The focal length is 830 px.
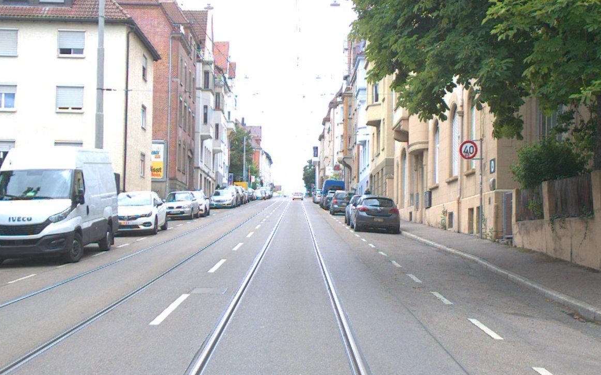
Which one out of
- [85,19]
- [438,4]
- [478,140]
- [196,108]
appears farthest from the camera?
[196,108]

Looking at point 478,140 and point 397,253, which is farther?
point 478,140

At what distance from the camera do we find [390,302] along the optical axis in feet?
39.1

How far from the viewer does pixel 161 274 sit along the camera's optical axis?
50.8 ft

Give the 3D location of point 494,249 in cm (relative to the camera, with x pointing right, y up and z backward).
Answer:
(505, -152, -2154)

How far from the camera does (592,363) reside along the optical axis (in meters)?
8.12

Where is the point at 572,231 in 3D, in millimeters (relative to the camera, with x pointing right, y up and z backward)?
(5750, -882, -17520)

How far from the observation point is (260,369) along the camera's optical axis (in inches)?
287

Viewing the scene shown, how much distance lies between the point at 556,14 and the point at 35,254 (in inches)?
463

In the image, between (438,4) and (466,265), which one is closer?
(438,4)

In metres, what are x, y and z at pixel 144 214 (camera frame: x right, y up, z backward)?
(-5.32, -0.87, -28.48)

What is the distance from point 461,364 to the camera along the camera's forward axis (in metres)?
7.75

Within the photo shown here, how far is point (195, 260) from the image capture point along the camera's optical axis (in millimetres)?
18386

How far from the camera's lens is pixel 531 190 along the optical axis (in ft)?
69.3

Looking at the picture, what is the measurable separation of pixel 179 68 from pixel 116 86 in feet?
69.7

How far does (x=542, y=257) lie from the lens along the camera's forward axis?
1844cm

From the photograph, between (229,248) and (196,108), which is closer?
(229,248)

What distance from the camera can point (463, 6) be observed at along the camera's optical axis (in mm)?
14081

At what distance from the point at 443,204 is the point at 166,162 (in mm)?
34347

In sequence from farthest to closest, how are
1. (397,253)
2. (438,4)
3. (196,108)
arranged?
(196,108) → (397,253) → (438,4)

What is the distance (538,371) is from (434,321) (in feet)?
9.18

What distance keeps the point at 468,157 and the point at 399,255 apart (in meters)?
6.47

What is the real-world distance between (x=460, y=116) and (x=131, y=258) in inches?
602
